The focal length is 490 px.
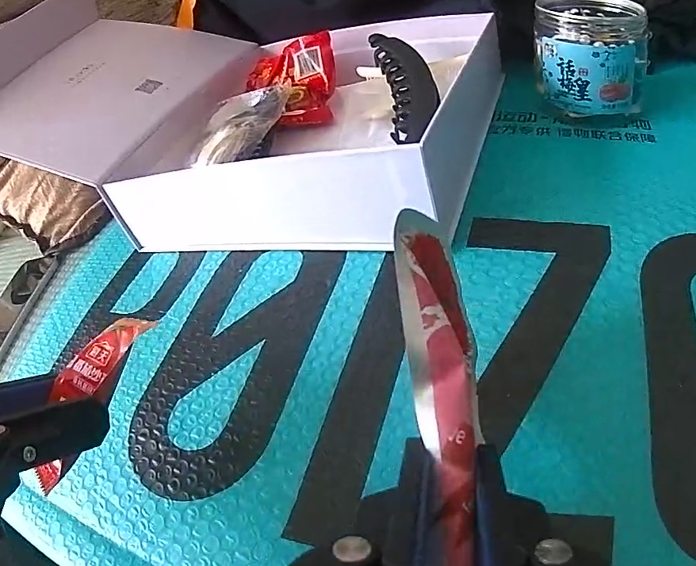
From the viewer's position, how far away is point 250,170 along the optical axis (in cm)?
22.8

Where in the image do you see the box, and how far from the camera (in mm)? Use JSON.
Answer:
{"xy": [292, 199], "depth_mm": 232}

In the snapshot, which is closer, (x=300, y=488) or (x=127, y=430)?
(x=300, y=488)

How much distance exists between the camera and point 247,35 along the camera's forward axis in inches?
16.19

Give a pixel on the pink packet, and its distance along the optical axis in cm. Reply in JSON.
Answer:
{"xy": [443, 349], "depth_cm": 11.9}

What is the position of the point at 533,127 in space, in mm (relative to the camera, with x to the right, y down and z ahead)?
(115, -103, 287)

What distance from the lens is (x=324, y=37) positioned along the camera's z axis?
34.5 centimetres

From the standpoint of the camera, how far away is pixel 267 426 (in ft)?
0.609

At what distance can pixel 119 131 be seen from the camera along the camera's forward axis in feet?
1.018

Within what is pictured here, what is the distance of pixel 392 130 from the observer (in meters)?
0.302

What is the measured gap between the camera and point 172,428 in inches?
7.87

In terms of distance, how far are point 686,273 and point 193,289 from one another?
0.819ft

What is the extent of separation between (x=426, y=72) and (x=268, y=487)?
253mm

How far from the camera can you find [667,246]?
0.190 metres

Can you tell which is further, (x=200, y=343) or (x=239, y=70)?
(x=239, y=70)

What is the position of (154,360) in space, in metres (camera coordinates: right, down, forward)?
(-0.101, 0.037, 0.234)

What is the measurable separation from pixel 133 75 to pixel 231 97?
90 mm

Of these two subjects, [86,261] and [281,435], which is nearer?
[281,435]

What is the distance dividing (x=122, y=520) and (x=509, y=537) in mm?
168
